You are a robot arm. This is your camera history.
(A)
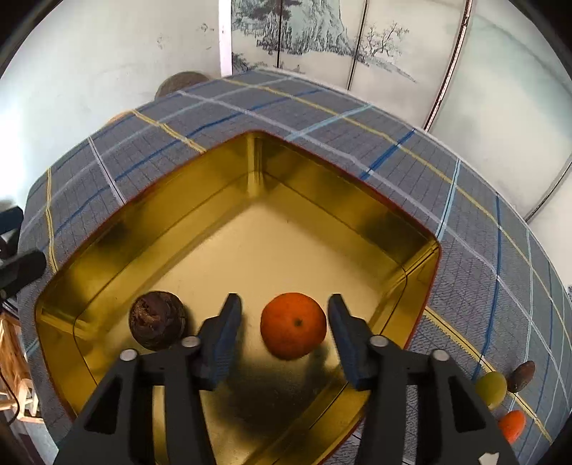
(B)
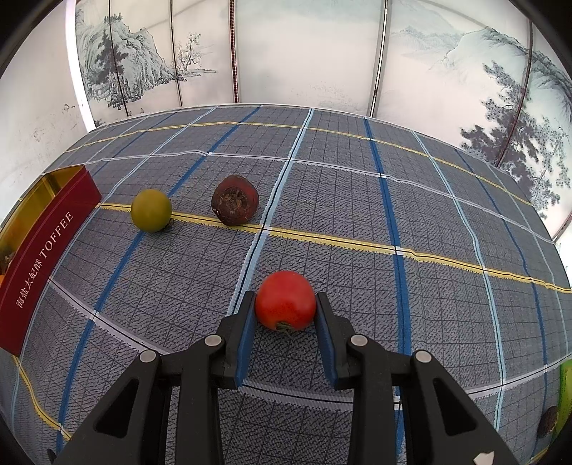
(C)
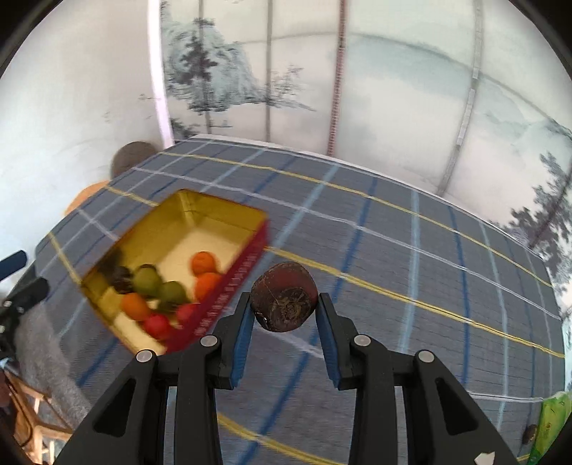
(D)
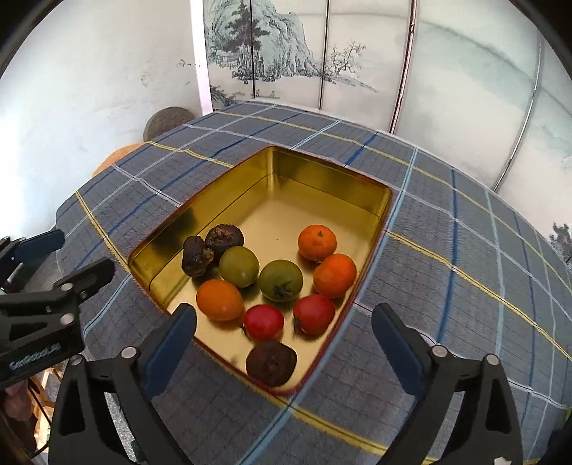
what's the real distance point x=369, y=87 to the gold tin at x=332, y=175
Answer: 77.7 centimetres
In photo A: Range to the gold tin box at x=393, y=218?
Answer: 13.8 centimetres
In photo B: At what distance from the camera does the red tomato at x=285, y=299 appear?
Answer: 10.0 centimetres
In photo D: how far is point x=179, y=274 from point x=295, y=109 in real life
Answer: 54.6 centimetres
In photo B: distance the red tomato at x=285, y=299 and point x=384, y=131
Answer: 35.9 centimetres
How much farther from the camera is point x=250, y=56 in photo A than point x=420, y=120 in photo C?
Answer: 47.4 centimetres
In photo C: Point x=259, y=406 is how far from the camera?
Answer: 16.5 centimetres
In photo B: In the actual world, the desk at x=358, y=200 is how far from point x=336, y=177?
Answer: 3.9 centimetres
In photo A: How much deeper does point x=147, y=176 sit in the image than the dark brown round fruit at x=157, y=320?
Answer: 9.9 centimetres
